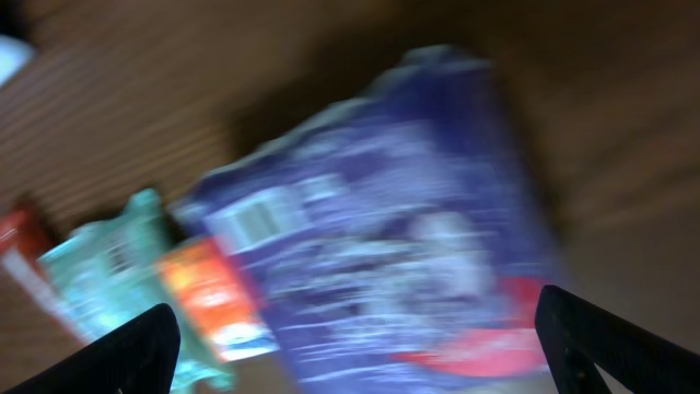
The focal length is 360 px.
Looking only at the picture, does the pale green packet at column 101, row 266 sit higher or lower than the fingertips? higher
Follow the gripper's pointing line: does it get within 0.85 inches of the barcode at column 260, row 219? no
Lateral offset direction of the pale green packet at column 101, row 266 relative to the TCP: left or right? left
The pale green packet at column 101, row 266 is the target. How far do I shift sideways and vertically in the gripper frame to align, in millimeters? 142 millimeters left, then 51 millimeters down
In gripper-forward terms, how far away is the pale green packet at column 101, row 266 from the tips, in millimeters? 95 millimeters
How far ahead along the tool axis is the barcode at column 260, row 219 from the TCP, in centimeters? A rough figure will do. 5 centimeters
